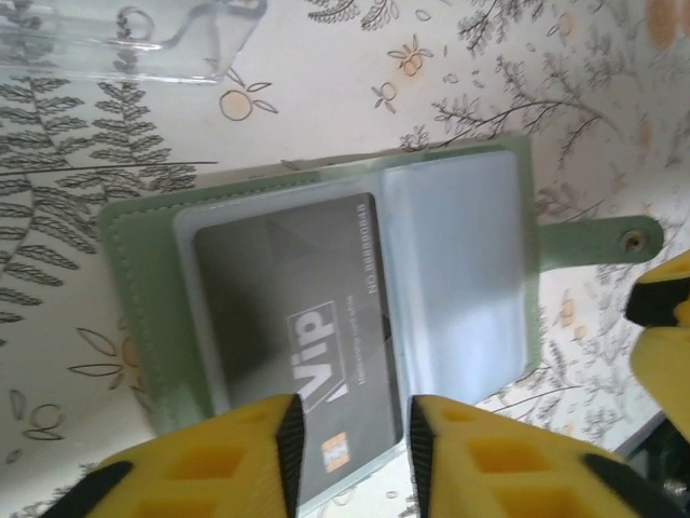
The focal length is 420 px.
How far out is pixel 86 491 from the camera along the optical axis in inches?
2.23

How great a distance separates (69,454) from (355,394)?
75 mm

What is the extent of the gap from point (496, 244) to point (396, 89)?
0.239ft

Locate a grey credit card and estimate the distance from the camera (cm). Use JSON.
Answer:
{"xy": [270, 302], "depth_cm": 11.0}

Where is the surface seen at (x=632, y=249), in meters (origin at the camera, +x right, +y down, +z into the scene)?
(0.119, -0.004, 0.174)

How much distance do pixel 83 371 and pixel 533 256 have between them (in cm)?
17.3

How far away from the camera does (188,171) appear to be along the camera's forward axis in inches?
4.17

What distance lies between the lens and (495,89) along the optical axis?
0.541 feet

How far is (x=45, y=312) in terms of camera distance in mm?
92

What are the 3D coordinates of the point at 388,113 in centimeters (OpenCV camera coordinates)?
(1.3, -4.8, 13.8)

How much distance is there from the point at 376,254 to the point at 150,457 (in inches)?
3.21

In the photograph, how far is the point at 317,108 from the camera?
0.406 feet

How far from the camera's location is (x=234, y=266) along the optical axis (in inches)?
4.11

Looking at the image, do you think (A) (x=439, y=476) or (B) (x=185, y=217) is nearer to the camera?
(A) (x=439, y=476)

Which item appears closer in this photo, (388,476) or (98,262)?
(98,262)

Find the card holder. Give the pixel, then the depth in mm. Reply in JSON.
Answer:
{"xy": [135, 302], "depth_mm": 101}

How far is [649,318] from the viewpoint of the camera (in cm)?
13.4

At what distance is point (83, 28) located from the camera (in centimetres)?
9.1

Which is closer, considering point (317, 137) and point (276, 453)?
point (276, 453)
